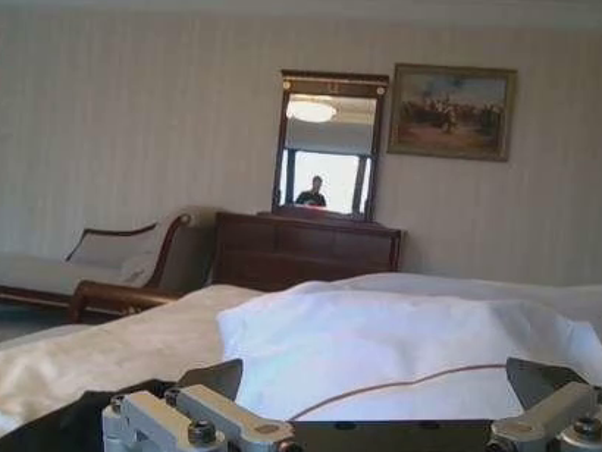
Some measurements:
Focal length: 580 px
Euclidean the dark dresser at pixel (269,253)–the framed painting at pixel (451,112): 4.9 ft
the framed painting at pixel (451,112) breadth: 2.5 ft
